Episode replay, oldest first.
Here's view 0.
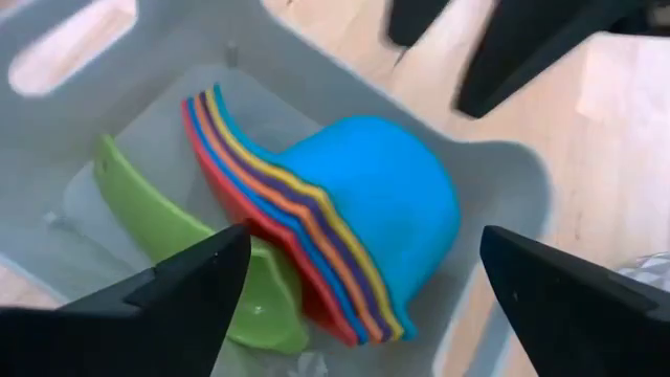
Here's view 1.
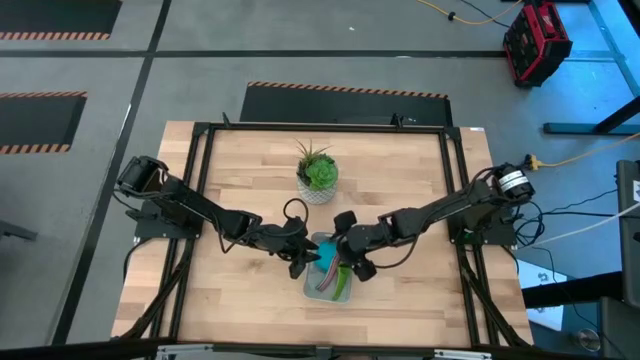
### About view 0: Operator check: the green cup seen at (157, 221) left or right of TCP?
left

